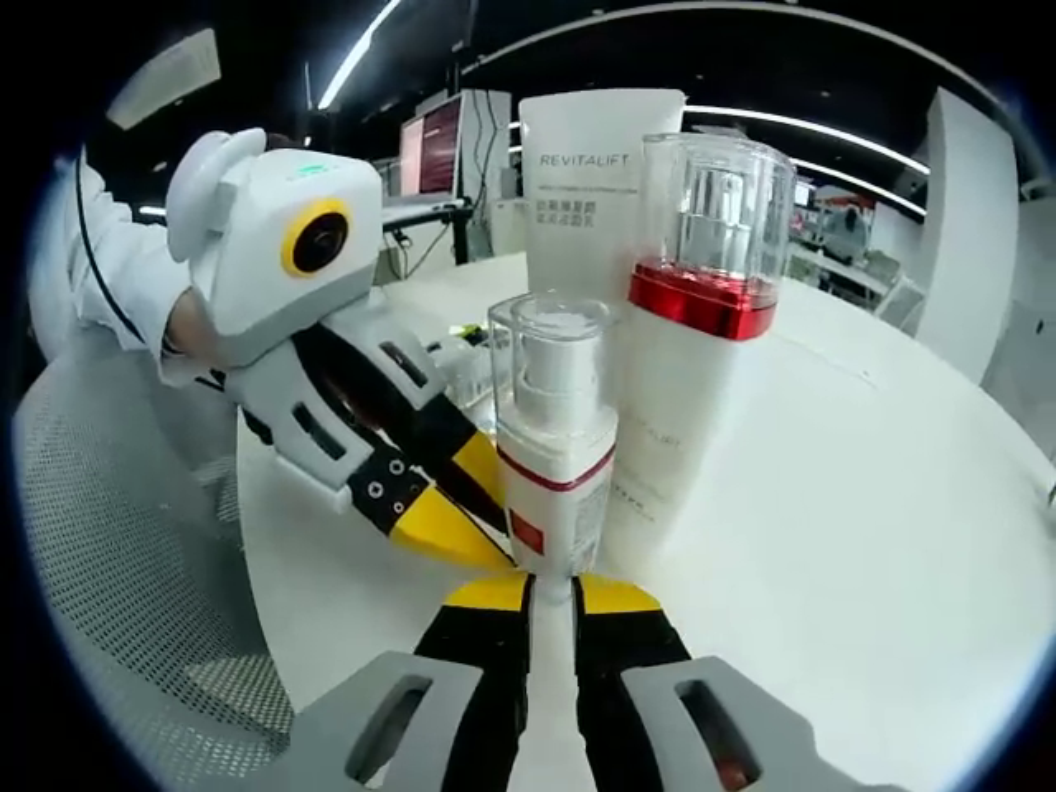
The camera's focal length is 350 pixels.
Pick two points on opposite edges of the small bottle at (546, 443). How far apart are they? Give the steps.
Actual span ≈ 3.1 cm
Endpoints: (497, 446), (614, 439)
Span in pixels = √((614 - 497)² + (446 - 439)²) = 117 px
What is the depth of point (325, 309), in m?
0.114
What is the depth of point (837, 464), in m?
0.202
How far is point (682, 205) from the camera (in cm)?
7.4
